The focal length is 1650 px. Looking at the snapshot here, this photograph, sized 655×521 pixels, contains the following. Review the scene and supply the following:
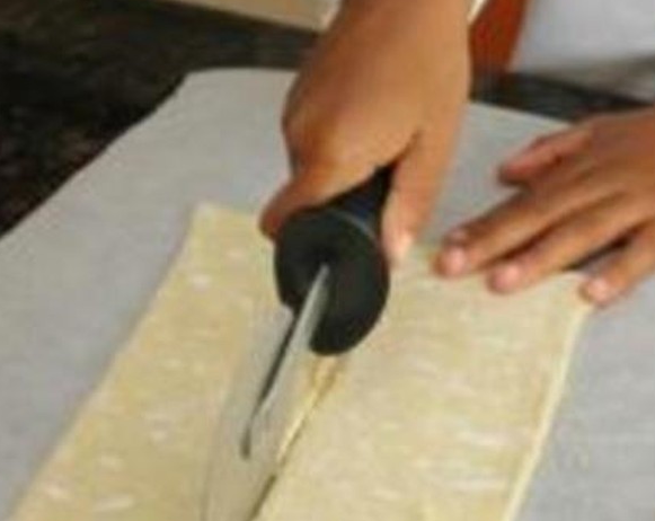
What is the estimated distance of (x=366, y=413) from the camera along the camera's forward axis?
0.54 m

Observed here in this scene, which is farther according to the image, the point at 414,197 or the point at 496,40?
the point at 496,40

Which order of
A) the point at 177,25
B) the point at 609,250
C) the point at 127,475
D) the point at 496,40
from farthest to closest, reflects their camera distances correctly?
1. the point at 496,40
2. the point at 177,25
3. the point at 609,250
4. the point at 127,475

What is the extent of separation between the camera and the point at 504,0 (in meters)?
1.14

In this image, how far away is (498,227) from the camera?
0.60m

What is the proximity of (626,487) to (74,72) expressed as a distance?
0.32 metres

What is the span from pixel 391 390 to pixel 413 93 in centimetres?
10

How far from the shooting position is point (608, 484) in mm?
511

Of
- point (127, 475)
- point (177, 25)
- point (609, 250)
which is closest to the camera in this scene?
point (127, 475)

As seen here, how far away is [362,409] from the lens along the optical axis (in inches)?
21.2

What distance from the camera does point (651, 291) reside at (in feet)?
1.93

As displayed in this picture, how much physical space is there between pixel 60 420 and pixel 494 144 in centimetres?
22

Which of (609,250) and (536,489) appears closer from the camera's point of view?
(536,489)

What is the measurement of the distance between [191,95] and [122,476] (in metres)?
0.22

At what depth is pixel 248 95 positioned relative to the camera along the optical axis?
69 centimetres

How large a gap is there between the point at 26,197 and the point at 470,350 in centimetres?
19

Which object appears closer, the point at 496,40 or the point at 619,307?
the point at 619,307

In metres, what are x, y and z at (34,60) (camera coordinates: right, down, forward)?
(-0.13, -0.09, 0.71)

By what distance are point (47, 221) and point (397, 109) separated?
15 cm

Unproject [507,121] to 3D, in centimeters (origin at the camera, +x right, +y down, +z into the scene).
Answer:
(7, -6, 68)

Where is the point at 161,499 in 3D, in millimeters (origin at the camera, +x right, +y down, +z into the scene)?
(-49, 71, 502)

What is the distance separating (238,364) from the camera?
55 centimetres

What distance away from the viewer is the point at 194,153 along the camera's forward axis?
66 cm
